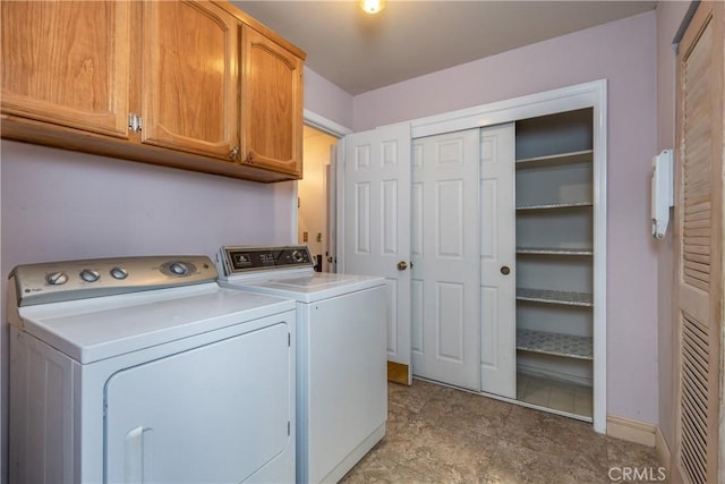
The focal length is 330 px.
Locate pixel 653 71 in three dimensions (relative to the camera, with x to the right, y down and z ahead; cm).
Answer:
(164, -96, 188)

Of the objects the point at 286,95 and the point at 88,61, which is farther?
the point at 286,95

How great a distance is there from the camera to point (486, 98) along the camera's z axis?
96.0 inches

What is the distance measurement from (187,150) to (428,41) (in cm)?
172

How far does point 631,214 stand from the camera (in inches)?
76.2

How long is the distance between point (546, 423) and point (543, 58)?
7.82 ft

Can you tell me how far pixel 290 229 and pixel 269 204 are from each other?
26cm

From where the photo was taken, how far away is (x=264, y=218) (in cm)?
221

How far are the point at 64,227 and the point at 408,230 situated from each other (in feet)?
6.64

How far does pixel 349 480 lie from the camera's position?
1.61 meters

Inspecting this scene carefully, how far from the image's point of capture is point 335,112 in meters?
2.87

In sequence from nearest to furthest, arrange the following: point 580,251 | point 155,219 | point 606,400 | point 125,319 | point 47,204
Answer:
point 125,319, point 47,204, point 155,219, point 606,400, point 580,251

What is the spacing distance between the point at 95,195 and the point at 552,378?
10.9ft

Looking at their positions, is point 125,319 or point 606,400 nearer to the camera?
point 125,319

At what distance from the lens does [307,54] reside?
7.87 feet

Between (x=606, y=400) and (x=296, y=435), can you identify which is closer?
(x=296, y=435)

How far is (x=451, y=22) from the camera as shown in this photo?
2.02 metres

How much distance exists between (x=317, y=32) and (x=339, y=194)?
1253mm

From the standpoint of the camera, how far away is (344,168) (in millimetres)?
2934

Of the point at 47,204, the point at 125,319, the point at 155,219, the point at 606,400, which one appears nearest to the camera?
the point at 125,319

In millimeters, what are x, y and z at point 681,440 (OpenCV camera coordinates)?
(1300, 808, 1354)

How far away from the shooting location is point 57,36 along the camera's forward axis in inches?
41.5

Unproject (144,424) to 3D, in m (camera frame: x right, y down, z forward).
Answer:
(-0.58, 0.49, 0.89)
